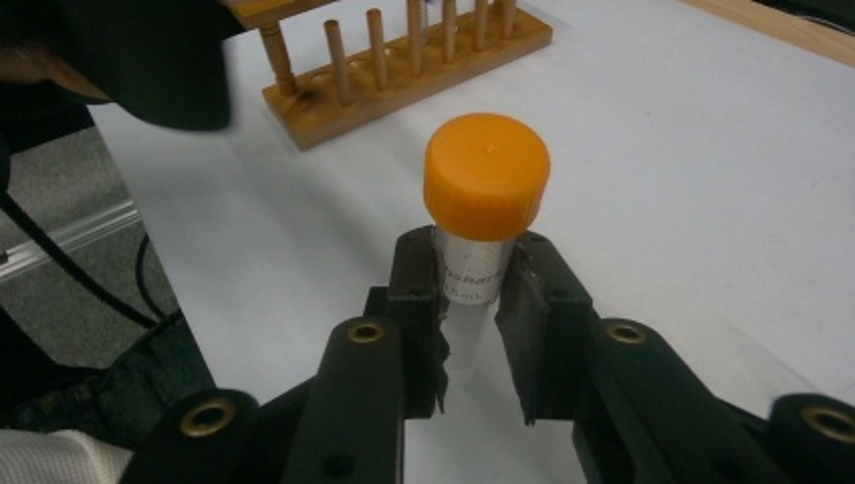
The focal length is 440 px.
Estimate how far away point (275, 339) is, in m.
0.224
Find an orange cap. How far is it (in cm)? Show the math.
Pixel: (489, 156)
Opposite edges: (482, 241), (490, 116)
Span in the image = √((490 − 482)² + (241 − 116)²) = 125 px
True span ≈ 1.8 cm
Depth = focal length × true span ÷ span in the image = 440 × 1.8 ÷ 125 = 6.3 cm
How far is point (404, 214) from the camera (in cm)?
27.3
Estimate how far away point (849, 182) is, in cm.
27.4
